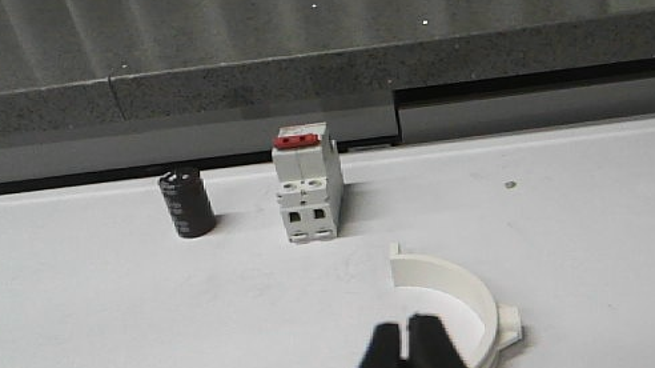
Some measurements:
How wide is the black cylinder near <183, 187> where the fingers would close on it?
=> Approx. 2.8 centimetres
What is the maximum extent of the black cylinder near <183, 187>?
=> Approx. 5.2 centimetres
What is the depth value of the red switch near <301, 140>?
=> Approx. 45.6 centimetres
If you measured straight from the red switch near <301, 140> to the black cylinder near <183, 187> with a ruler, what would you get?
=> Approx. 9.8 centimetres
